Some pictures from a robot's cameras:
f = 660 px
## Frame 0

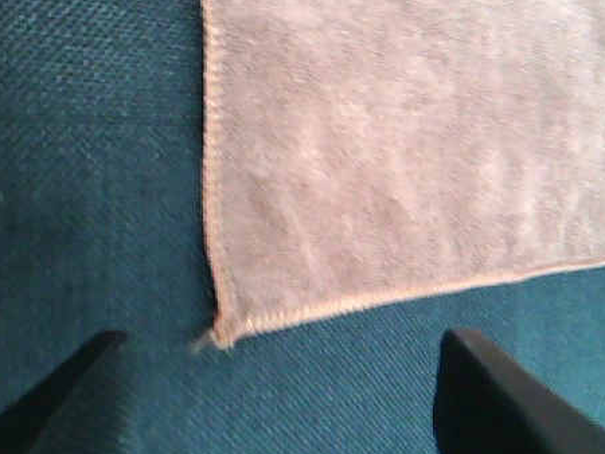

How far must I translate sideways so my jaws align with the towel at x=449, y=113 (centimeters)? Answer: 6.1 cm to the right
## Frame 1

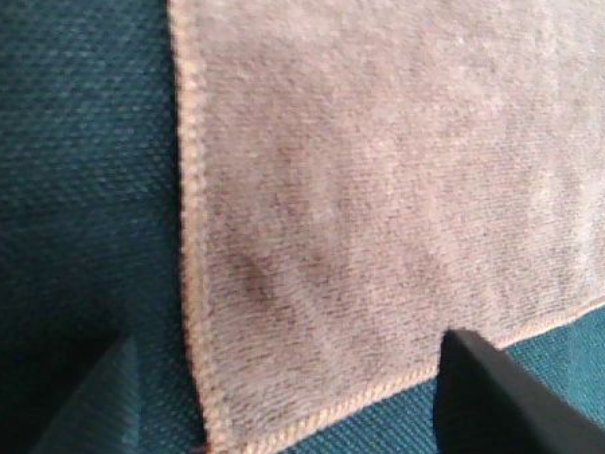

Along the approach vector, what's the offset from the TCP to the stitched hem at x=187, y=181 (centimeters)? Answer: 1.8 cm
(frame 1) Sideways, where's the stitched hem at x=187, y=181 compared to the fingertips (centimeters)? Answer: 1.8 cm to the left
